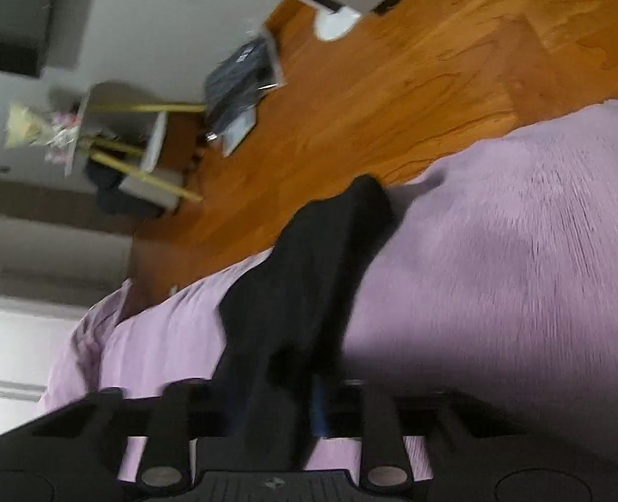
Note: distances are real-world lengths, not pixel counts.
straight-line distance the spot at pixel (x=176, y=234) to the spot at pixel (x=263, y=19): 54.5 inches
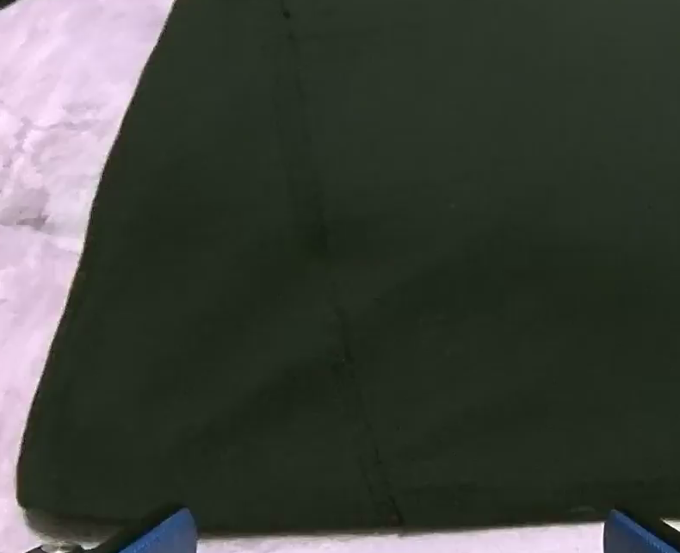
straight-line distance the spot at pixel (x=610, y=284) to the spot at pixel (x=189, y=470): 6.8 inches
